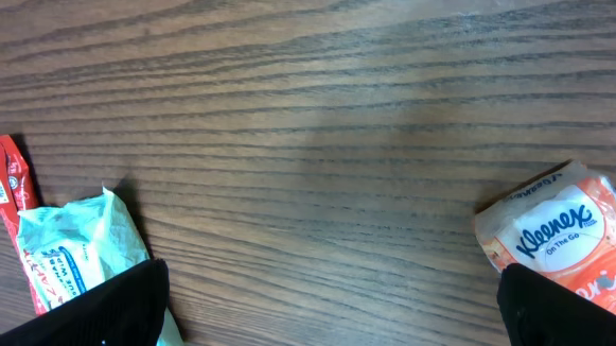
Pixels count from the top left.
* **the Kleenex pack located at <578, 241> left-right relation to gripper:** right
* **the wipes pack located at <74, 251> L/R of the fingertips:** left
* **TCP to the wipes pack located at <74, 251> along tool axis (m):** 0.08
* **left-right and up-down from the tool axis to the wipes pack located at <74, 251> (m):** 0.14 to the left, 0.06 down
